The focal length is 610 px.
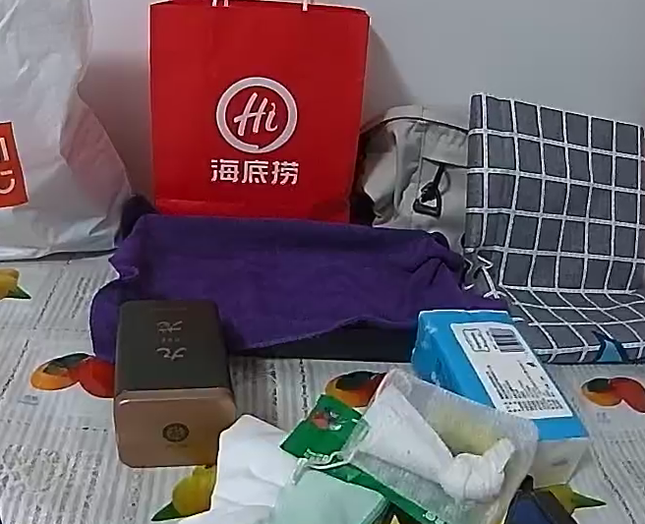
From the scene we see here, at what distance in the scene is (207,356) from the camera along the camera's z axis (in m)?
0.412

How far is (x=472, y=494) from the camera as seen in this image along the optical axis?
0.318 m

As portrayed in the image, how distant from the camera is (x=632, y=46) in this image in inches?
29.94

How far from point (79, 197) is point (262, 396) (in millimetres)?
291

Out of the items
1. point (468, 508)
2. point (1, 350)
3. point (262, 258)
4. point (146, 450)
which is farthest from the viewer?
point (262, 258)

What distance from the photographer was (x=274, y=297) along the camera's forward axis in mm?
598

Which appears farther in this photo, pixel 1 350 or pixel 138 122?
pixel 138 122

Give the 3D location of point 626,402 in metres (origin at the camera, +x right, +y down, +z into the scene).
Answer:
(0.298, 0.127, 0.521)

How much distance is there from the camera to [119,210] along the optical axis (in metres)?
0.649

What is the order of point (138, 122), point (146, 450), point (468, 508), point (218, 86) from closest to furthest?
1. point (468, 508)
2. point (146, 450)
3. point (218, 86)
4. point (138, 122)

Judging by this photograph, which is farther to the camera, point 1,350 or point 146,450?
point 1,350

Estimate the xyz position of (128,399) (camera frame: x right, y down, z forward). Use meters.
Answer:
(-0.123, 0.087, 0.363)

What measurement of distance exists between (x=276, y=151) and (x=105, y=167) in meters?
0.187

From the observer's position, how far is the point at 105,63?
2.227 feet

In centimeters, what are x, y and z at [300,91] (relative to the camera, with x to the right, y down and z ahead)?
(-2.1, -18.1, 62.6)

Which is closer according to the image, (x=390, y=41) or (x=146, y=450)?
(x=146, y=450)

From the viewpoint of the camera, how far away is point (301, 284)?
626 millimetres

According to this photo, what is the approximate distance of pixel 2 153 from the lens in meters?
0.521

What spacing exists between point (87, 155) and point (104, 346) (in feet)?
0.714

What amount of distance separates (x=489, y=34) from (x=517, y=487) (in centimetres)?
59.6

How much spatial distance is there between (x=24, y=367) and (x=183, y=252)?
0.768ft

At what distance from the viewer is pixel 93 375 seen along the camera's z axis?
0.465 meters

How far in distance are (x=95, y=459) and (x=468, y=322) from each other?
1.035ft
